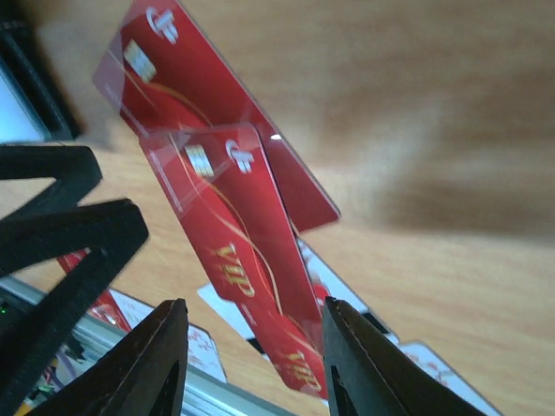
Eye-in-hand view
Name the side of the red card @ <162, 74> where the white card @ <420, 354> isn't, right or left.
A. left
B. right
A
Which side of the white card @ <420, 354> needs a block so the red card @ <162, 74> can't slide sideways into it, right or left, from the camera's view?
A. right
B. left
B
